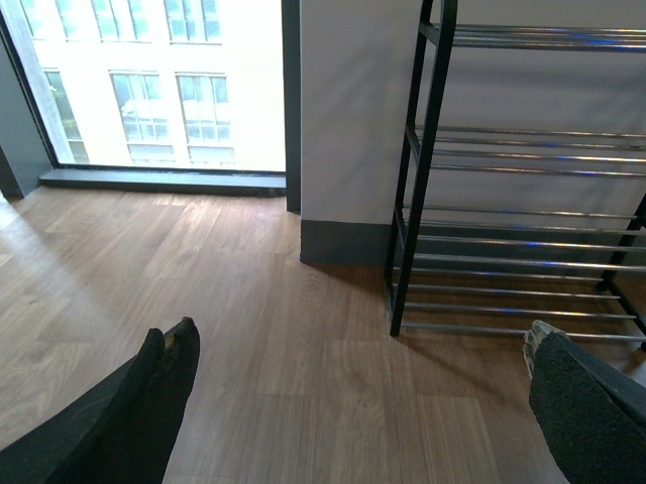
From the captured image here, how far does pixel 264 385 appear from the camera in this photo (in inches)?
26.14

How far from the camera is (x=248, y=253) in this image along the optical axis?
3.283 ft

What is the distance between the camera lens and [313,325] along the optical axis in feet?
2.549

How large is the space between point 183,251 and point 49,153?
30.53 inches

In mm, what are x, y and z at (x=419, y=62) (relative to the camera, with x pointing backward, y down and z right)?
(-636, -295, 153)

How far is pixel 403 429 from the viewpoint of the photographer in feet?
1.989

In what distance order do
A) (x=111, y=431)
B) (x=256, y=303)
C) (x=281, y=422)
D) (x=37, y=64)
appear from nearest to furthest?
(x=111, y=431)
(x=281, y=422)
(x=256, y=303)
(x=37, y=64)

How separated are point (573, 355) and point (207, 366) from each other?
68.4 centimetres

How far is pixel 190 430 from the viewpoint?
1.968ft

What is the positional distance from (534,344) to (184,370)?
8.1cm

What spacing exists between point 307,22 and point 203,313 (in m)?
0.559

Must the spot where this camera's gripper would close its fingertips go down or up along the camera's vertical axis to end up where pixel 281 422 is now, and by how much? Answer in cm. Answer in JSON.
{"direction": "down", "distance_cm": 24.5}

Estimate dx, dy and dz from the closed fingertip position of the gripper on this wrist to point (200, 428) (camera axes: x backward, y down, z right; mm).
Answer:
(-501, 250, -193)

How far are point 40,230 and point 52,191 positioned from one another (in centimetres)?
30.5

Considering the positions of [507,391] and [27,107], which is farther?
[27,107]

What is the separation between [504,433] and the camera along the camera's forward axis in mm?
603

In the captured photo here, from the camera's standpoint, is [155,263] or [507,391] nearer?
[507,391]

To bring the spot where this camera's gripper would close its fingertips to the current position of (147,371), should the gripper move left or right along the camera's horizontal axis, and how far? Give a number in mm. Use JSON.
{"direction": "left", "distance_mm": 42}

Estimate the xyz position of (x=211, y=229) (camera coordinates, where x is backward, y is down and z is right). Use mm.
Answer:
(-1106, -51, -305)

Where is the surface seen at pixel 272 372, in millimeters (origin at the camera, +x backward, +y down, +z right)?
(-684, 212, -86)

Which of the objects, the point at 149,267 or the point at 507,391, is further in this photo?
the point at 149,267

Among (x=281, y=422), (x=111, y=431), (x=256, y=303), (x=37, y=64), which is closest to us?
(x=111, y=431)

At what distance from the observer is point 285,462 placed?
0.562 metres

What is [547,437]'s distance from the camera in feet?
0.297

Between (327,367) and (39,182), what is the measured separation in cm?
123.8

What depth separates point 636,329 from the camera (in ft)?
2.549

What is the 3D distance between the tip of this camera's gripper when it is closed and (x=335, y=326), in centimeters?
68.6
